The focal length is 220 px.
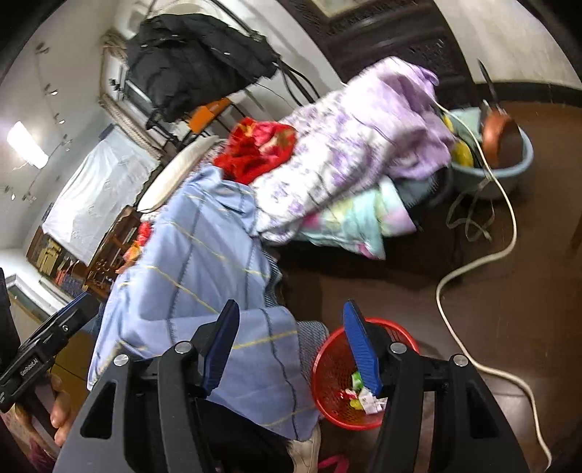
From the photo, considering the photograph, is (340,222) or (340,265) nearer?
(340,222)

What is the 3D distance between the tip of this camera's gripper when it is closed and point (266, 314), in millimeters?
258

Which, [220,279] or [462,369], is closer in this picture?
[462,369]

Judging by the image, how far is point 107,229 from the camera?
2.486 metres

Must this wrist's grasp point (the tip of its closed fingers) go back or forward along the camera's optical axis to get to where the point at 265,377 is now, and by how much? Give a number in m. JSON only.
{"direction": "forward", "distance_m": 0.171}

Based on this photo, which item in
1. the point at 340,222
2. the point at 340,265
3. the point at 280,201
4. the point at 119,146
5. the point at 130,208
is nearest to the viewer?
the point at 340,222

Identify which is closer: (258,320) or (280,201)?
(258,320)

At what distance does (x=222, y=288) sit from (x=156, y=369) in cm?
39.3

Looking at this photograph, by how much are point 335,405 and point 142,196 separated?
3615 millimetres

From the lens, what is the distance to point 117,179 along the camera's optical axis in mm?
2529

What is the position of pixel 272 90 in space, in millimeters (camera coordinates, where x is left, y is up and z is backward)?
(128, 1023, -1191)

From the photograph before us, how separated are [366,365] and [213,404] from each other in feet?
0.970

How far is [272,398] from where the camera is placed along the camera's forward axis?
29.4cm

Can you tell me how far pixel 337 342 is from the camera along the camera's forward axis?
418mm

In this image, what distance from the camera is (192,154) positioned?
130.9 cm

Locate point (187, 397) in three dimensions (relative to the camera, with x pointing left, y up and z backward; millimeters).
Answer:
(32, -46, -52)

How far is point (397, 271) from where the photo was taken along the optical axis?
595mm

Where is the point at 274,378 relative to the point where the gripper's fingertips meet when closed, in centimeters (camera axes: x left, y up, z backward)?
(2.9, -16.9, -18.1)

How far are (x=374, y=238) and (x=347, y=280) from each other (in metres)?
0.323

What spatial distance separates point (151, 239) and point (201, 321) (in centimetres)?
27.2

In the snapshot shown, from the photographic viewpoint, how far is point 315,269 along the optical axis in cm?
81.1

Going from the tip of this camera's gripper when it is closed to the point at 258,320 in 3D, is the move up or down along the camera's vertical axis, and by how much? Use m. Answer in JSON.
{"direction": "down", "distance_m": 0.082}

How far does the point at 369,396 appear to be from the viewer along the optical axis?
35.2cm

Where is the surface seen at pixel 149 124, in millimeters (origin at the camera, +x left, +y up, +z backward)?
(1311, 1131, -1519)

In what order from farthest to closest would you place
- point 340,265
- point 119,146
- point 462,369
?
point 119,146, point 340,265, point 462,369

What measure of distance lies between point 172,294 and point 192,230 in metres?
0.187

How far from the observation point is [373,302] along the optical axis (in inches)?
23.23
